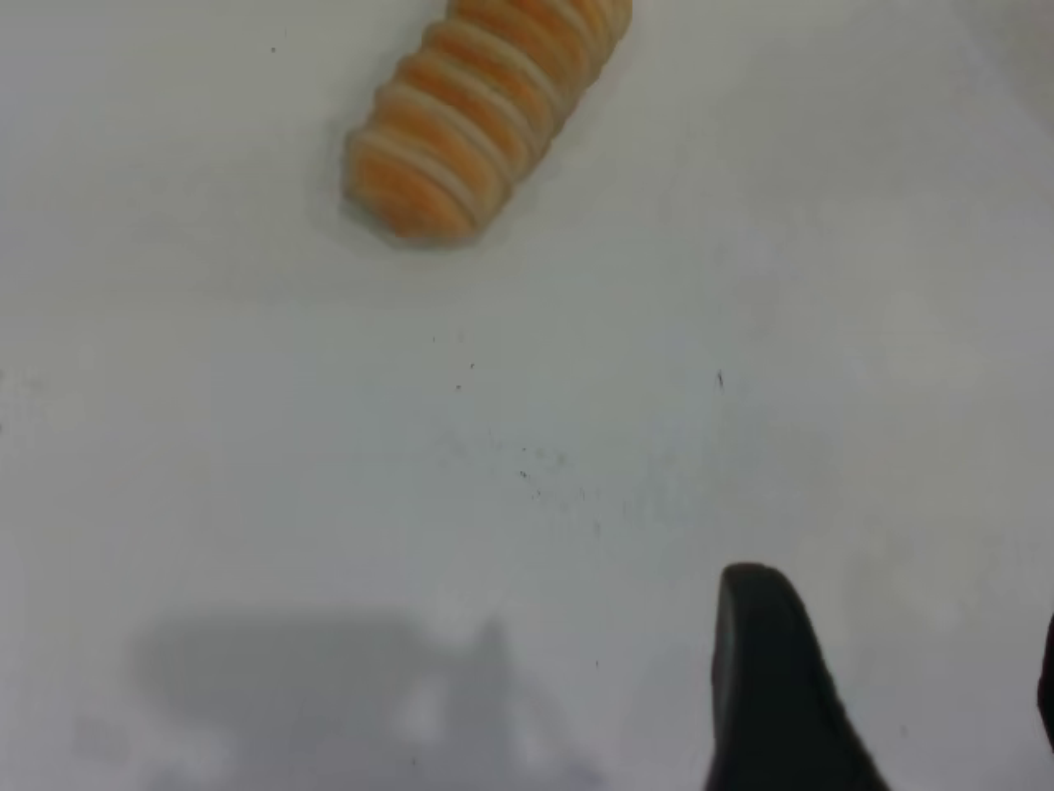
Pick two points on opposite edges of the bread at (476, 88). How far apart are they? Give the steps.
Actual size ≈ 6.2 cm
Edge pixels: (421, 43), (549, 147)
Size in pixels = sqrt((549 - 421)^2 + (147 - 43)^2) = 165 px
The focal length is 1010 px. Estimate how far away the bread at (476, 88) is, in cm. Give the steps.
Distance = focal length * actual size / size in pixels = 1010 * 6.2 / 165 = 38.0 cm
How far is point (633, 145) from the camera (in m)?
0.428
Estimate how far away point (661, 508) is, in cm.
39.4
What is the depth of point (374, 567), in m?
0.368
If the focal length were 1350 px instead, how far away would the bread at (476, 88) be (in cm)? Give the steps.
Distance = focal length * actual size / size in pixels = 1350 * 6.2 / 165 = 50.7 cm
